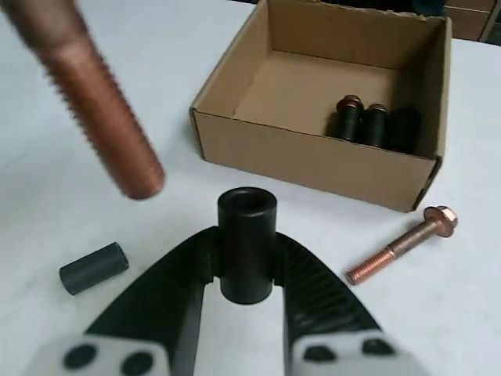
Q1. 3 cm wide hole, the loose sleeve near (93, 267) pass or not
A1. yes

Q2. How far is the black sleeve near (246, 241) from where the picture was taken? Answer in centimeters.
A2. 11.6

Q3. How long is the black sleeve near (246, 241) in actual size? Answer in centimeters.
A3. 4.2

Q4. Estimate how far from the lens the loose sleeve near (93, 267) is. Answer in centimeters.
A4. 20.0

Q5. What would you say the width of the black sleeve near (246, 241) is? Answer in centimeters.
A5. 1.8

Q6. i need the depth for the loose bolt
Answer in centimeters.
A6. 20.9

